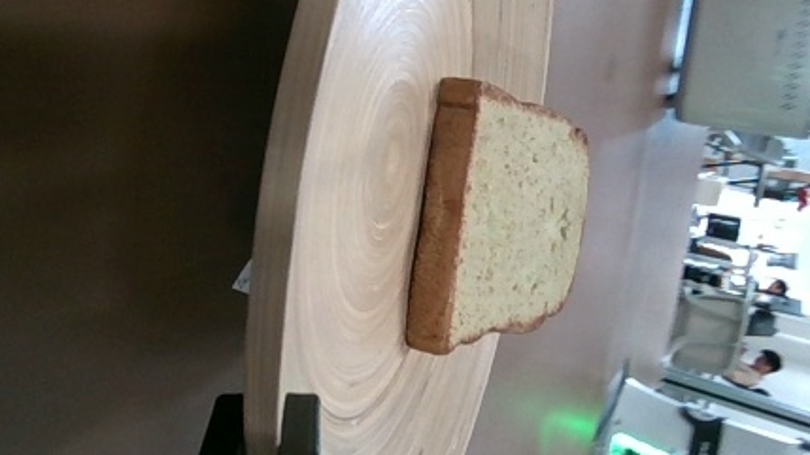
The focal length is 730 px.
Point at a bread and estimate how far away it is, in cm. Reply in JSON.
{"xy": [516, 221], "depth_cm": 29.6}
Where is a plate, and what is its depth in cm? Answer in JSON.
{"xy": [386, 134], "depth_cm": 23.4}
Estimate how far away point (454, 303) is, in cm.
26.3
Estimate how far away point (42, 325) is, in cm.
19.3
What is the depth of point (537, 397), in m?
0.693
